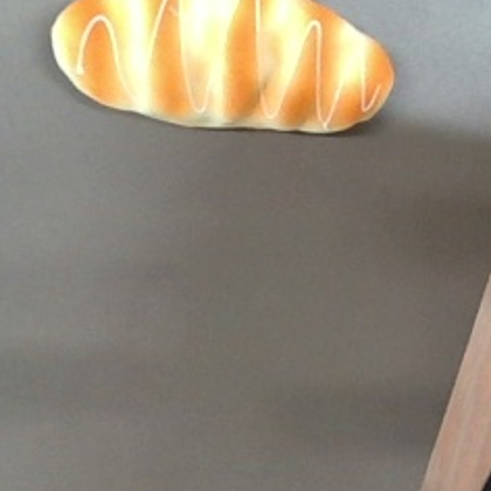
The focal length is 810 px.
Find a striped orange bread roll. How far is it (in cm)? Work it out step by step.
Position in the image: (211, 42)
Edges: (52, 35), (385, 52)
Apparent size = sqrt((385 - 52)^2 + (52 - 35)^2) = 333 px
Real size: about 13.0 cm
Depth = focal length * real size / apparent size = 810 * 13.0 / 333 = 31.6 cm
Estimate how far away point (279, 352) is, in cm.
38.4
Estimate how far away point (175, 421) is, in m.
0.39
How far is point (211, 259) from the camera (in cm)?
36.5
